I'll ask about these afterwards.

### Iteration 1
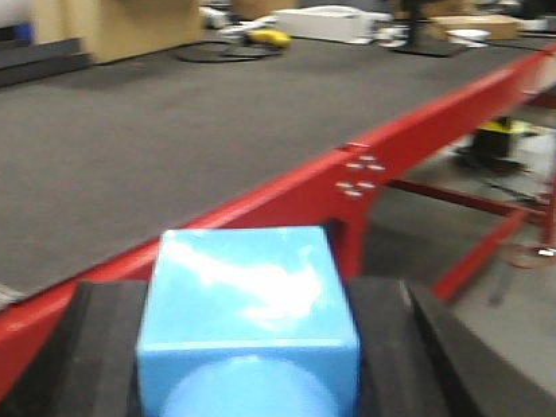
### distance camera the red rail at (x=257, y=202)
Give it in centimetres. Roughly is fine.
94 centimeters


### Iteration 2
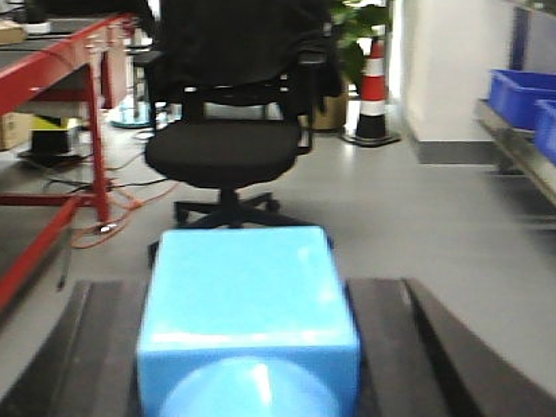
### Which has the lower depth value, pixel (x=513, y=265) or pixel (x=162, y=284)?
Pixel (x=162, y=284)

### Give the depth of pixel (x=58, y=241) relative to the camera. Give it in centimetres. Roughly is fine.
241 centimeters

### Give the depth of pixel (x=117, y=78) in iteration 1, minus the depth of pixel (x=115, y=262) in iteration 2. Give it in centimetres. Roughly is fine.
-68 centimeters

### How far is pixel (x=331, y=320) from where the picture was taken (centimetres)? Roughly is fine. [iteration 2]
9 centimeters

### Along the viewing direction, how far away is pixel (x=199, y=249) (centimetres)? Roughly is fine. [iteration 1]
12 centimeters

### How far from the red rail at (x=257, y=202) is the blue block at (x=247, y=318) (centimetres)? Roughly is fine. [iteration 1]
84 centimeters

